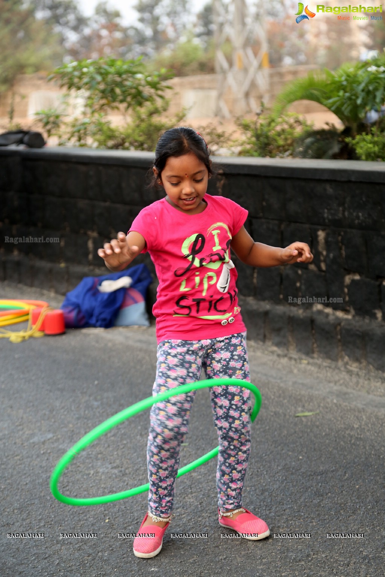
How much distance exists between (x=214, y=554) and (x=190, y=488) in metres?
0.62

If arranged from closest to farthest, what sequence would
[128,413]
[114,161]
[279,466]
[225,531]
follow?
[128,413] → [225,531] → [279,466] → [114,161]

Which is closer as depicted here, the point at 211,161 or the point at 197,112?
the point at 211,161

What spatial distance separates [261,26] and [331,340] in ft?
62.3

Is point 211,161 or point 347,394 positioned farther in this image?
point 347,394

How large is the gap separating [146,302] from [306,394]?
231 cm

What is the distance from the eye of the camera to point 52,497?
11.3ft

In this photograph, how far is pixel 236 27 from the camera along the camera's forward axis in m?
20.8

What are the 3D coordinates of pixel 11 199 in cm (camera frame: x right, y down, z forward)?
(-207, -102, 792)

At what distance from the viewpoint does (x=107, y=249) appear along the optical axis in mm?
2654

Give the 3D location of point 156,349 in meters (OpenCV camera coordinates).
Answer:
(-0.30, 0.51, 5.78)

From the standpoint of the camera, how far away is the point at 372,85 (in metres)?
6.17

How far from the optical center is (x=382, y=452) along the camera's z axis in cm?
382

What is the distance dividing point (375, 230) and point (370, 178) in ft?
1.18

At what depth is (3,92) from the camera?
2569 centimetres

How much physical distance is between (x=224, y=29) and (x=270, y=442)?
64.6 feet

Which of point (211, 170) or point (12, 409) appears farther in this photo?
point (12, 409)

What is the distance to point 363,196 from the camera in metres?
4.83

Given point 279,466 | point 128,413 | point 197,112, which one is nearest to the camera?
point 128,413

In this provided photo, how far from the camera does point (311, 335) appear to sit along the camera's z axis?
210 inches

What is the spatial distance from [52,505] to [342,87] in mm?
4731

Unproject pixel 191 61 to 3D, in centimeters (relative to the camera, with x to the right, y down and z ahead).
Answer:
(-4, -953, 2906)

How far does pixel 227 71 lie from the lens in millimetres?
21172
